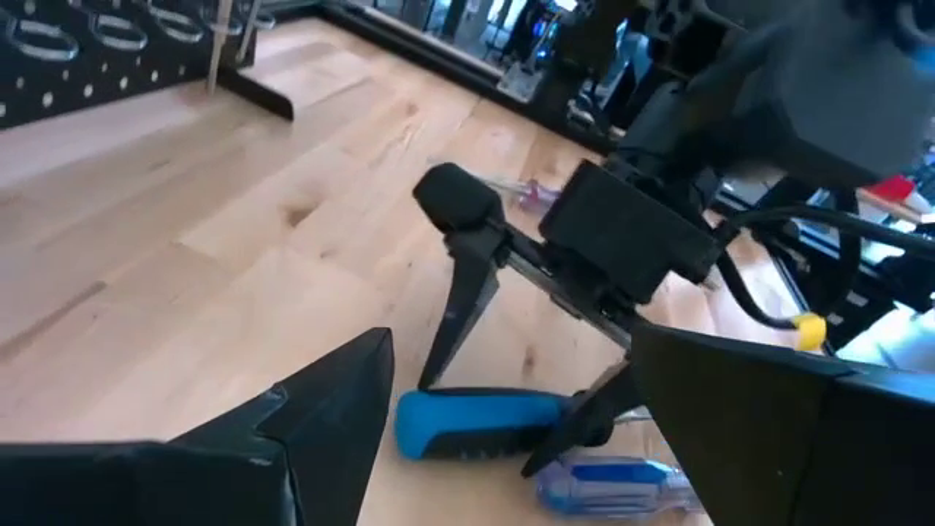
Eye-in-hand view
**Question:** Left/right offset of the peg board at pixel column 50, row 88 with respect to the end effector?
Options: 261 millimeters to the left | 261 millimeters to the right
**Answer:** 261 millimeters to the left

**Question:** Please tell me the depth of the peg board as seen from the camera.
Options: 133 millimeters | 278 millimeters
**Answer:** 278 millimeters

